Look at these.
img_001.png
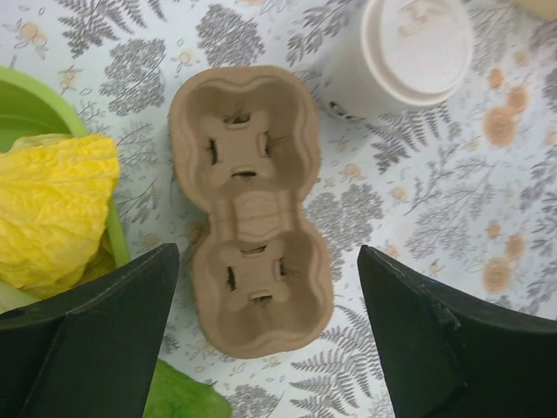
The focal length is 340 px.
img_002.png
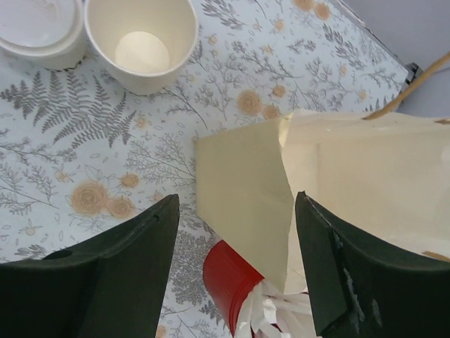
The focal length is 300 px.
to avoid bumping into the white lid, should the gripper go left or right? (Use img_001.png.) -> left
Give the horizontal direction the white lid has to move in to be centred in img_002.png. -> right
